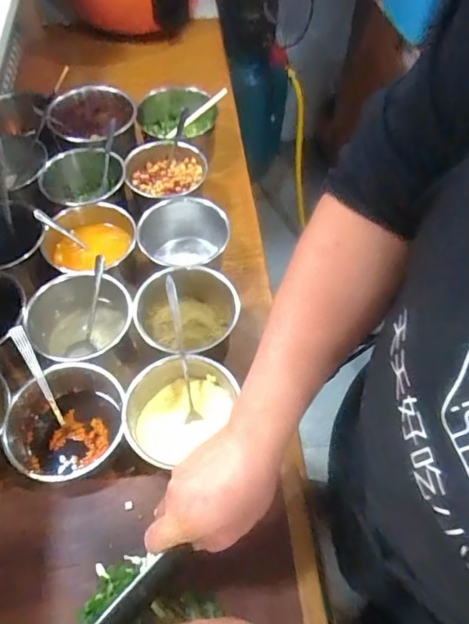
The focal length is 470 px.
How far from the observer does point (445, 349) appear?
24.9 centimetres

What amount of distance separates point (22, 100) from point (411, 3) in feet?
2.933

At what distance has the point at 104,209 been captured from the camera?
70.8 cm

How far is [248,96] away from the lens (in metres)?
1.518

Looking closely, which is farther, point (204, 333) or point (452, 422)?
point (204, 333)

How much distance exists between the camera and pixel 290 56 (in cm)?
149.6

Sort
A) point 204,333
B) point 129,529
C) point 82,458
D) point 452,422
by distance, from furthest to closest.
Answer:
1. point 204,333
2. point 82,458
3. point 129,529
4. point 452,422

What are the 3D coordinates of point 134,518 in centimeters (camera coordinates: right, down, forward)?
(-10.7, 22.0, 50.4)

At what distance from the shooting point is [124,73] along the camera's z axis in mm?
1045

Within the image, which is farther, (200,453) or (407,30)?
(407,30)

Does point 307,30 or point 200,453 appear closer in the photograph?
point 200,453

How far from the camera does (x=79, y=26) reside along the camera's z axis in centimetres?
115.2

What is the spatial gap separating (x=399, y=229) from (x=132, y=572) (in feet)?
1.352

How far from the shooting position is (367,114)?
381 mm

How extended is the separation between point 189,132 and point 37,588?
736 millimetres

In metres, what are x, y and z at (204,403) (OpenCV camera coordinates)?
(-0.036, 0.112, 0.579)

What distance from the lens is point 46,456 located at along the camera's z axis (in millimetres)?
561

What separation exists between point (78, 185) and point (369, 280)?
593mm

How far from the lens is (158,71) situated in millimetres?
1080

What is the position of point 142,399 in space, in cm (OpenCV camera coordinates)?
(-11.1, 10.5, 57.0)

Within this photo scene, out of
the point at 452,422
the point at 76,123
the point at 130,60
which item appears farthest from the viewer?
the point at 130,60

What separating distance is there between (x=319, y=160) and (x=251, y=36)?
45.7cm

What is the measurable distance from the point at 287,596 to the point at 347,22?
1.728 m
